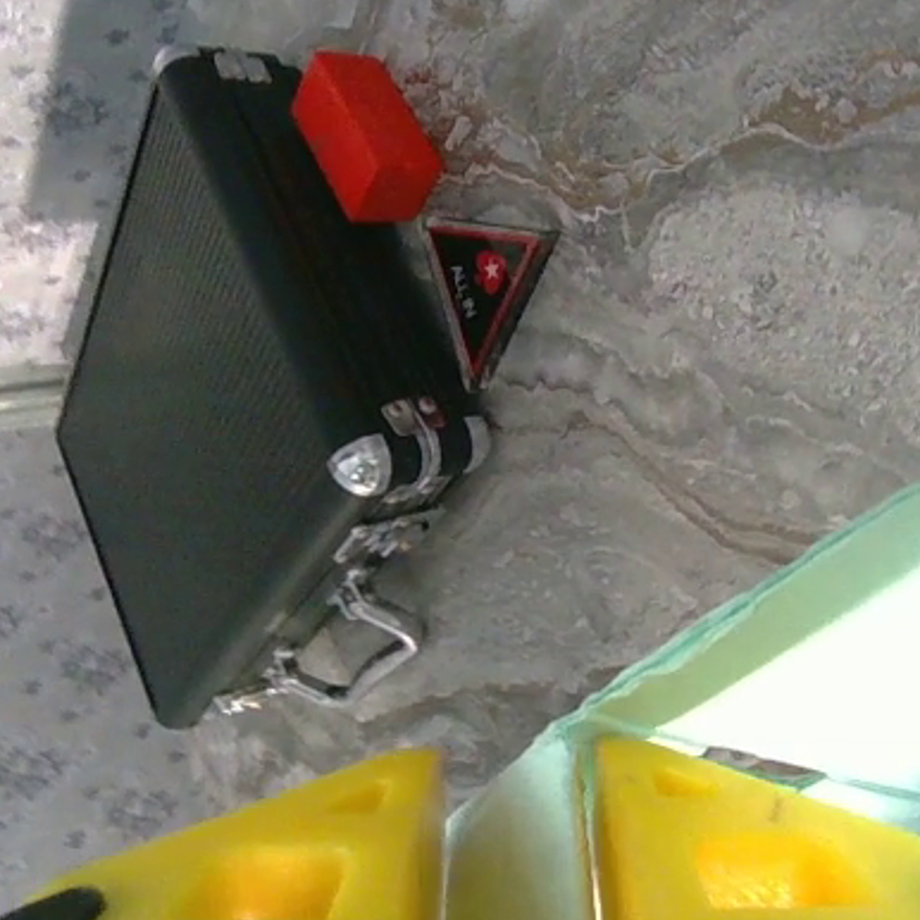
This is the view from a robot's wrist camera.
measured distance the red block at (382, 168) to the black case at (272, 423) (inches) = 3.9
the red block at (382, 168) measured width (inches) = 1.6
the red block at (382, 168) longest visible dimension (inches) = 2.7
